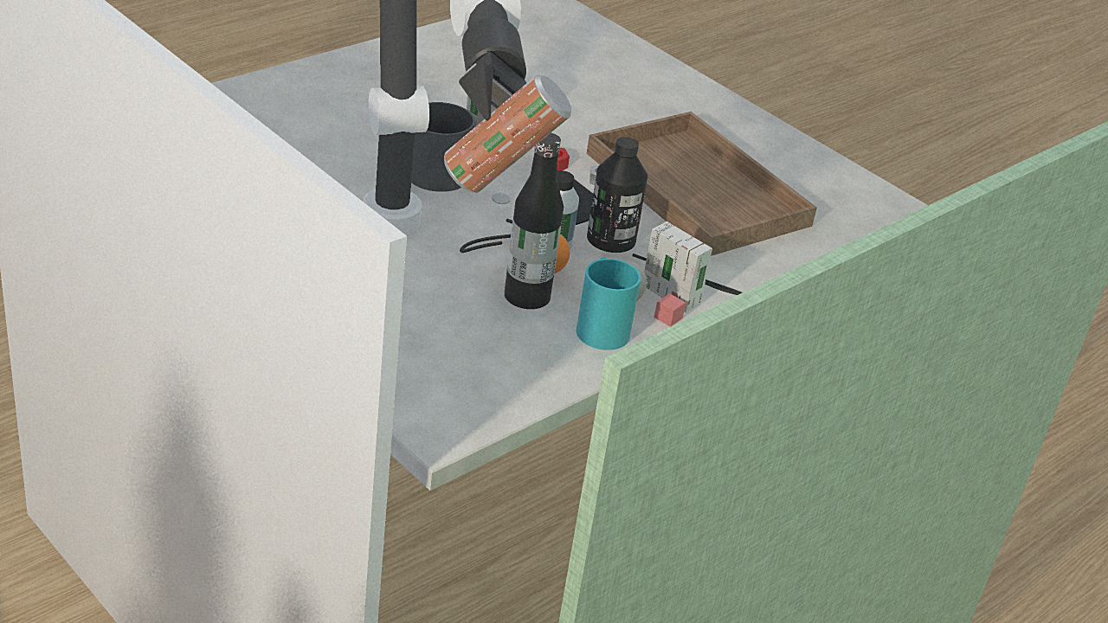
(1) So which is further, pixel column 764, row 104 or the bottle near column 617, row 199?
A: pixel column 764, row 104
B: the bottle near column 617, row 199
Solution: A
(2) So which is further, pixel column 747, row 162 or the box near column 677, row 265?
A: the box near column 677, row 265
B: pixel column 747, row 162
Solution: B
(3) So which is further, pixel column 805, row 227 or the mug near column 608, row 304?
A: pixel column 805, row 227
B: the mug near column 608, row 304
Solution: A
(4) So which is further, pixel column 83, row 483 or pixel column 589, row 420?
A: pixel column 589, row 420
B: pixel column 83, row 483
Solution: A
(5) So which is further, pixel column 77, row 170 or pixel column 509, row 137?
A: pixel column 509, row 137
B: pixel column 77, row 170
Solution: B
